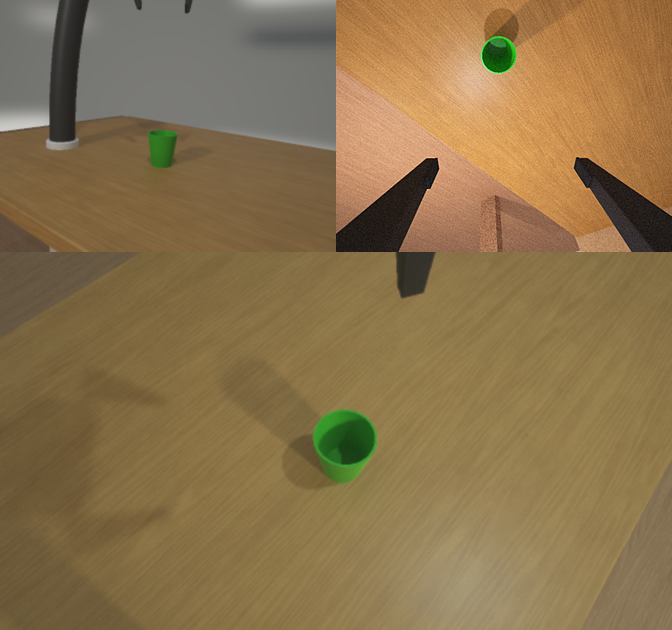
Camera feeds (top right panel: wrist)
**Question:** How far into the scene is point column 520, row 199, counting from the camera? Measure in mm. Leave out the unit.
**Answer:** 2432

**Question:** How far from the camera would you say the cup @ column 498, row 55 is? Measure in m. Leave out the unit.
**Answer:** 0.428

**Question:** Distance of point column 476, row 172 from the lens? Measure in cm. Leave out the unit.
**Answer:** 200.9

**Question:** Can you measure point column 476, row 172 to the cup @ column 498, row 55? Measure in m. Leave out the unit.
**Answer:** 1.762

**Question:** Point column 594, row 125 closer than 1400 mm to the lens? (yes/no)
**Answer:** Yes.

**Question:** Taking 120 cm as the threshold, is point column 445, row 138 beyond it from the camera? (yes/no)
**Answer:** No.

